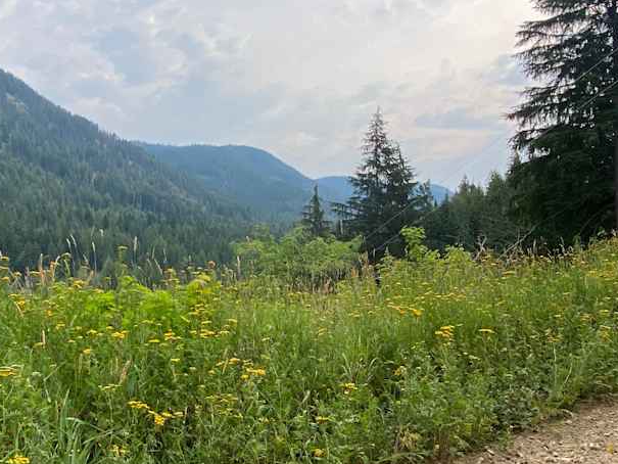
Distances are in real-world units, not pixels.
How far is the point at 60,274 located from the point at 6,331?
1979 mm

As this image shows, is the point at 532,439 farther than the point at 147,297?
No

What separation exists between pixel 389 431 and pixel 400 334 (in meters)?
1.31

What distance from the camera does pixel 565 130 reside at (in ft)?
65.5

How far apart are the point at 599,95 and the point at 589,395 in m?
18.0

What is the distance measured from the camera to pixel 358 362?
14.3 feet

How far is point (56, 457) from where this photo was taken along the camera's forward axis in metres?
2.71

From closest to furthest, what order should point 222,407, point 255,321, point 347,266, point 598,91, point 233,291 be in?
point 222,407 → point 255,321 → point 233,291 → point 347,266 → point 598,91

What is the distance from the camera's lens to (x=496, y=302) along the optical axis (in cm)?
574

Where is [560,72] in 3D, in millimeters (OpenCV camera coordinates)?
(9117, -5728, 20920)

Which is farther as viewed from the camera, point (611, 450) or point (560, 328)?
point (560, 328)

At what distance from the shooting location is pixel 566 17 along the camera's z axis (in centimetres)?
2064

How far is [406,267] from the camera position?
756cm

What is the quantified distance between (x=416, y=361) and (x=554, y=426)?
3.67 feet

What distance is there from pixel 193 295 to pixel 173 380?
54.7 inches

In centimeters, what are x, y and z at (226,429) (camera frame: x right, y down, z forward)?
(-50, 120, 334)

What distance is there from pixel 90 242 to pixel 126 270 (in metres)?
0.69

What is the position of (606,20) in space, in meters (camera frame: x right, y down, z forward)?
(10.40, -7.31, 20.29)

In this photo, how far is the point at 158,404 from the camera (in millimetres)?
3576

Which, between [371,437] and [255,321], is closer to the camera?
[371,437]

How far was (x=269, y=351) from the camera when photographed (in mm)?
4126

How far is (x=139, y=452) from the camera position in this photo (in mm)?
3140

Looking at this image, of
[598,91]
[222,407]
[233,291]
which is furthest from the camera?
[598,91]
